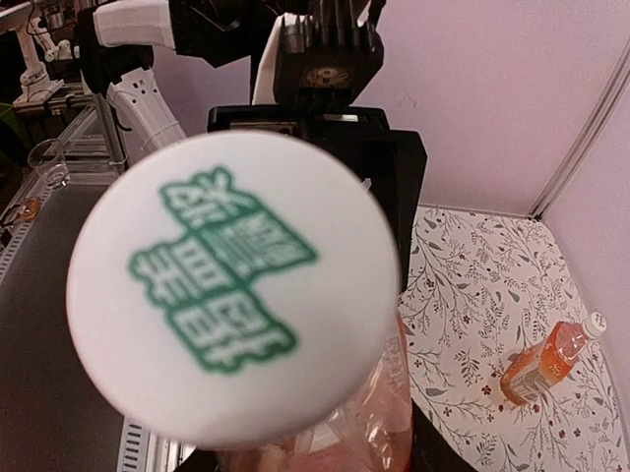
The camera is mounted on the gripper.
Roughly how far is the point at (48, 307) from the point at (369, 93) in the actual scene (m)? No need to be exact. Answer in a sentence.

As the crow flies, the point at (48, 307) to the point at (369, 93) is 0.66 m.

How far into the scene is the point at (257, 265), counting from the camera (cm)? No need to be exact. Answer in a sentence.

The range from the camera to the point at (257, 265) is 6 cm.

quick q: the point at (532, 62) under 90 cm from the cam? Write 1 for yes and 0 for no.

1

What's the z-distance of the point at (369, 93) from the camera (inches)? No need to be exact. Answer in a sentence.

The estimated depth of the point at (369, 93) from the camera is 22 in.

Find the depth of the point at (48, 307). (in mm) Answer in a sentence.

The camera sees the point at (48, 307) at a depth of 421 mm.

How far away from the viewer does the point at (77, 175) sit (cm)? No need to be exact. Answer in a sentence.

Looking through the camera, the point at (77, 175) is about 62 cm away.

